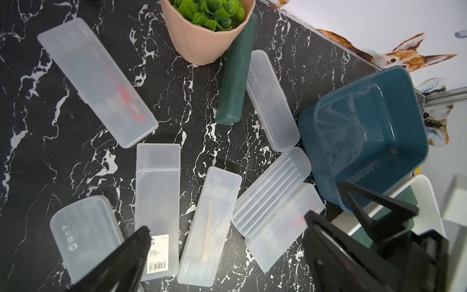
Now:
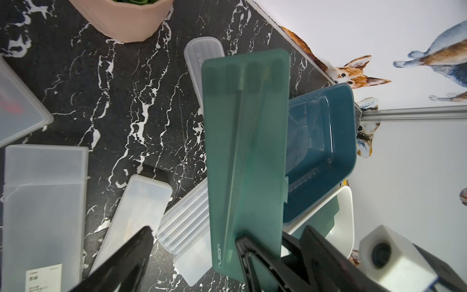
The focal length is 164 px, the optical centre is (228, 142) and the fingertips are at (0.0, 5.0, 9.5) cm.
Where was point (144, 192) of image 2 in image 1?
[219, 180]
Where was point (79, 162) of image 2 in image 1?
[177, 154]
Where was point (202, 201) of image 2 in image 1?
[265, 191]
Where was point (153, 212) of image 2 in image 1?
[228, 199]
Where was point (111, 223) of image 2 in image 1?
[197, 207]
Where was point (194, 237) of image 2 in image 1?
[263, 224]
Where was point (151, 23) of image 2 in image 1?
[225, 45]
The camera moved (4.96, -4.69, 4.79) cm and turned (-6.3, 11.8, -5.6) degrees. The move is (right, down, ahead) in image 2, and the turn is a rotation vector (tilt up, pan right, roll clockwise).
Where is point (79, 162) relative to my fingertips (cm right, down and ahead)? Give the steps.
Match in image 1: (177, 154)
Lens distortion: small
Without the rotation = (177, 154) rotated by (6.3, -11.8, 5.6) degrees = (137, 129)
Shift in x = 137 - 79 = 58 px
Pixels from centre = 137 - 228 = -91 px
Depth = (focal length * move right - pixels from centre * move ahead) / shift = (164 * 4.96 - (-91) * 4.79) / 58 = (813.44 - (-435.89)) / 58 = 1249.33 / 58 = 21.5 cm
Right of the camera ≈ -19.6 cm
Down from the camera ≈ 2.5 cm
Offset = (right, down, depth) - fingertips = (-19.6, 2.5, 21.5) - (0.0, 5.0, 9.5) = (-19.6, -2.5, 12.0) cm
Is that point where the fingertips would close? no
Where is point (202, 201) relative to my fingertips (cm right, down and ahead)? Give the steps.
Match in image 1: (265, 191)
Lens distortion: small
Without the rotation = (265, 191) rotated by (6.3, -11.8, 5.6) degrees = (226, 173)
Shift in y = 173 - 201 = -28 px
Pixels from centre = 173 - 142 = 31 px
Depth = (focal length * move down - pixels from centre * move ahead) / shift = (164 * (-4.69) - 31 * 4.79) / (-28) = (-769.16 - 148.49) / (-28) = -917.65 / (-28) = 32.8 cm
Right of the camera ≈ -5.2 cm
Down from the camera ≈ 11.2 cm
Offset = (right, down, depth) - fingertips = (-5.2, 11.2, 32.8) - (0.0, 5.0, 9.5) = (-5.2, 6.2, 23.3) cm
Is that point where the fingertips would close? no
